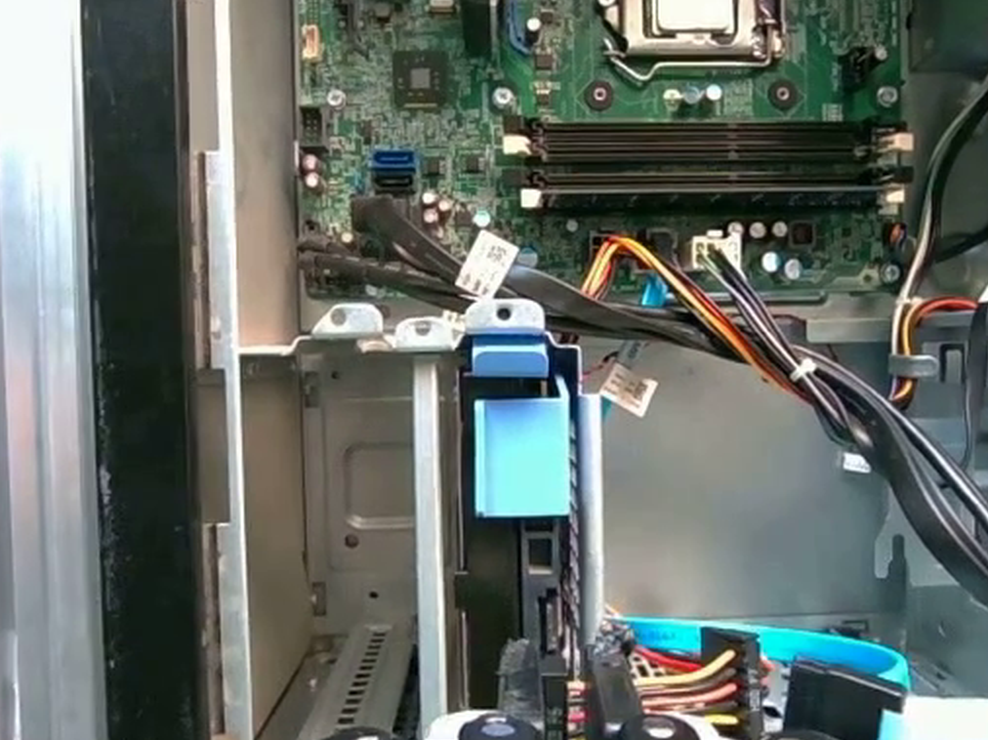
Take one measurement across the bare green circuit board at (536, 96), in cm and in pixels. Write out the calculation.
True span: about 24.0 cm
Edges: (301, 96), (897, 96)
Span in the image = 897 - 301 = 596 px
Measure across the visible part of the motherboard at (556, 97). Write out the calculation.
True span: about 24.2 cm
Edges: (301, 97), (901, 97)
Span in the image = 901 - 301 = 600 px
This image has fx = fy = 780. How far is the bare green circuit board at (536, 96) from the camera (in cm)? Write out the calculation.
Distance = focal length * true span / span in the image = 780 * 24.0 / 596 = 31.4 cm
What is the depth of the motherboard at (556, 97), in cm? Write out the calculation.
Distance = focal length * true span / span in the image = 780 * 24.2 / 600 = 31.5 cm
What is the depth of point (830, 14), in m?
0.312
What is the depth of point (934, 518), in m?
0.216
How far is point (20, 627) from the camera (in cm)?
32.3
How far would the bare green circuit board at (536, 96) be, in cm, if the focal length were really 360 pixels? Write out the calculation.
Distance = focal length * true span / span in the image = 360 * 24.0 / 596 = 14.5 cm
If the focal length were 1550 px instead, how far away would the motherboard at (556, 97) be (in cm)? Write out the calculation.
Distance = focal length * true span / span in the image = 1550 * 24.2 / 600 = 62.5 cm
